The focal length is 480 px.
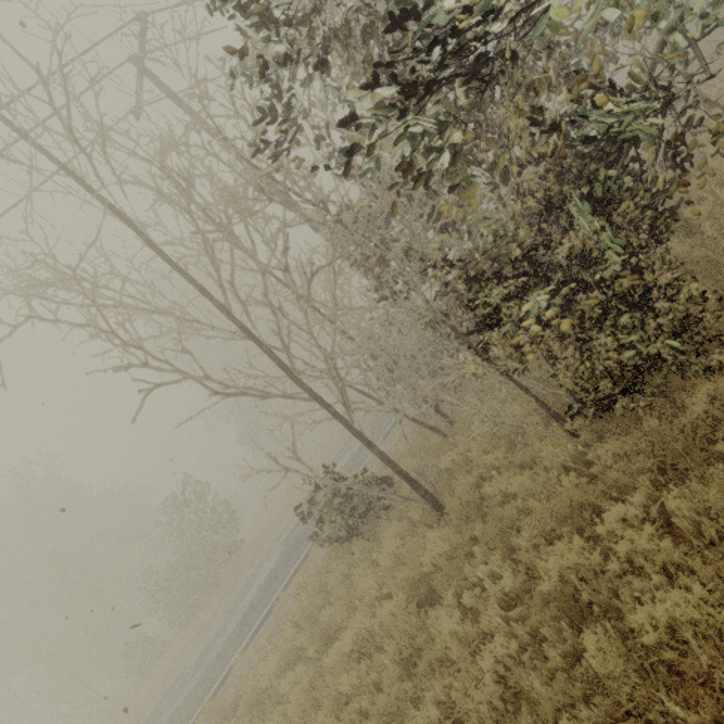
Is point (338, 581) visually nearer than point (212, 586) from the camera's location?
Yes

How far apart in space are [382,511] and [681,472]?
22.2 feet

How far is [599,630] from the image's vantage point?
4304 millimetres

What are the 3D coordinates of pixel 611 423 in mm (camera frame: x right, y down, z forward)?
(3104, 797, 6106)

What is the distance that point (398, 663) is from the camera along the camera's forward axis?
675 centimetres

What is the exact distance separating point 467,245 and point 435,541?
179 inches

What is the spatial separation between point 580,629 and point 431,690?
2153 mm

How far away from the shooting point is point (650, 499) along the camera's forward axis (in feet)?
16.6

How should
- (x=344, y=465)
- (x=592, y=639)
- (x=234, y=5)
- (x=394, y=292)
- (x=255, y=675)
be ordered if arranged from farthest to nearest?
1. (x=344, y=465)
2. (x=255, y=675)
3. (x=394, y=292)
4. (x=234, y=5)
5. (x=592, y=639)

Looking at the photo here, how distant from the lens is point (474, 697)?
4729mm

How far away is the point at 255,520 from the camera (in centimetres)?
3071

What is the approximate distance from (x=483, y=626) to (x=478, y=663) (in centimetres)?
57

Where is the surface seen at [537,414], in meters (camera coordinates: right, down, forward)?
(3.01, 0.95, 8.41)

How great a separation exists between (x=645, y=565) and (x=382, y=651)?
15.7ft

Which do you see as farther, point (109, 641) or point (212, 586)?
point (109, 641)

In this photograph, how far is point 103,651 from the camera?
31.0 metres

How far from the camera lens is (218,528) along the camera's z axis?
23816 mm

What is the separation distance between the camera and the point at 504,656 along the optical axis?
4880 mm

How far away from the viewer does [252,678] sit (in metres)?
10.3

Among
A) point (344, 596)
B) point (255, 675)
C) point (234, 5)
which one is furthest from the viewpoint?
point (255, 675)

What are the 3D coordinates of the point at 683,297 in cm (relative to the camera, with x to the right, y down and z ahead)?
(326, -64, 509)

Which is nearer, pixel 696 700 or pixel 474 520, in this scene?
pixel 696 700
